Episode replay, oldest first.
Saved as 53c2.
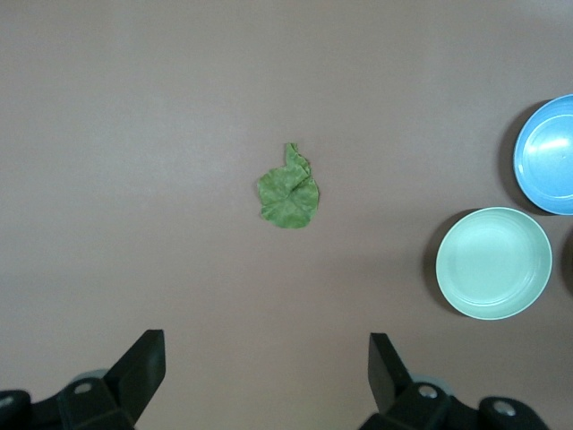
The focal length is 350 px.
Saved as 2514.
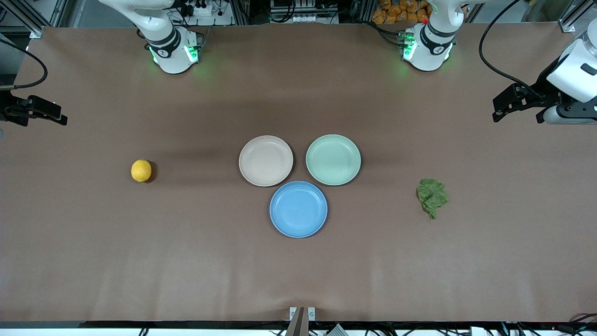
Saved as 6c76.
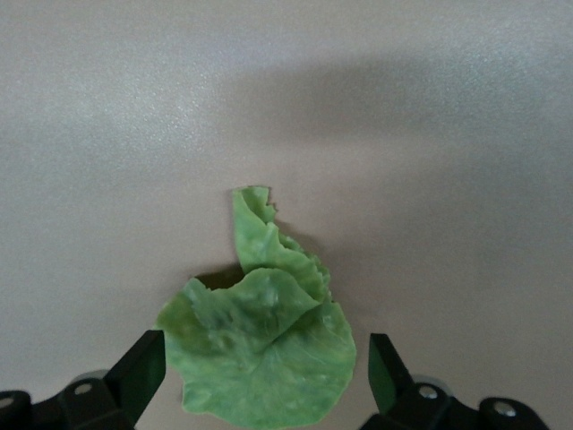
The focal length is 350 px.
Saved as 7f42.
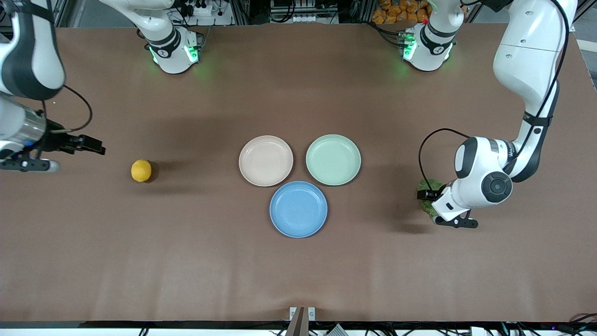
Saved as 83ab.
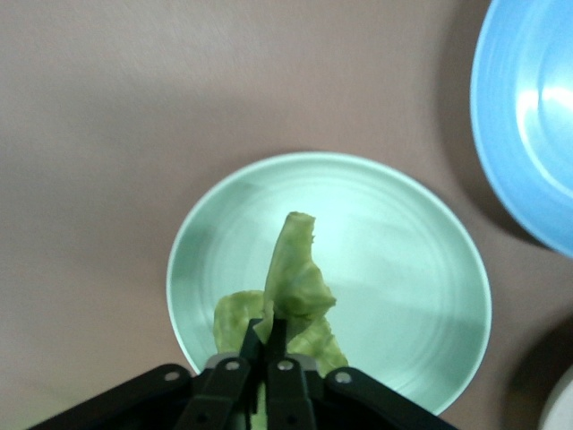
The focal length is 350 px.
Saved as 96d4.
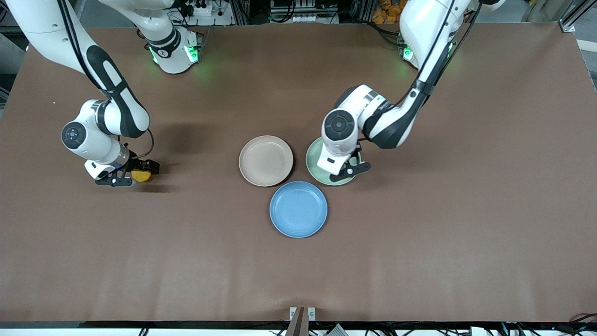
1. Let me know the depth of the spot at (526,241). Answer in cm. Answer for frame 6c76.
17.4cm
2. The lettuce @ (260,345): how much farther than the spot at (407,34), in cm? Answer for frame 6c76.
3.3cm
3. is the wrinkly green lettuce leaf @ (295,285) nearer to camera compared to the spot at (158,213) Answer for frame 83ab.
yes
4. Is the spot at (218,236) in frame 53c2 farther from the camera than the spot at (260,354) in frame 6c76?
yes
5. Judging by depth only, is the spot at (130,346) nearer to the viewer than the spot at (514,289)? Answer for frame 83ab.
no
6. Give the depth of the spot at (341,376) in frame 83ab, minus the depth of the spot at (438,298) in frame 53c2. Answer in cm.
-51.5cm
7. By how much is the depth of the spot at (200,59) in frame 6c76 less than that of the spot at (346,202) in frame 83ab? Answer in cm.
6.4cm
